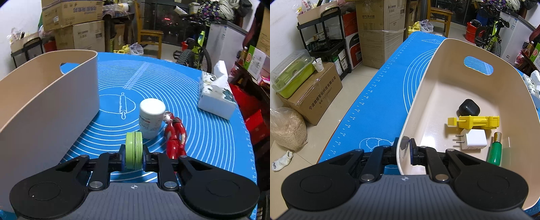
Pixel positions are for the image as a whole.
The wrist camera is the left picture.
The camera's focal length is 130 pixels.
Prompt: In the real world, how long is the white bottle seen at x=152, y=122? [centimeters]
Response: 6.6 centimeters

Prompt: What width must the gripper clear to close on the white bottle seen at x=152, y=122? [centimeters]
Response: 3.4 centimeters

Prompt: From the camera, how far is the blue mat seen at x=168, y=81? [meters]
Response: 0.348 meters

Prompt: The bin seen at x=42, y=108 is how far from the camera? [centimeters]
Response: 10.1 centimeters

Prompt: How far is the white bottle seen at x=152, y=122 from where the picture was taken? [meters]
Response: 0.175 meters

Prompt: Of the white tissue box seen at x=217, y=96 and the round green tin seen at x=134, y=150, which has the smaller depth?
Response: the round green tin

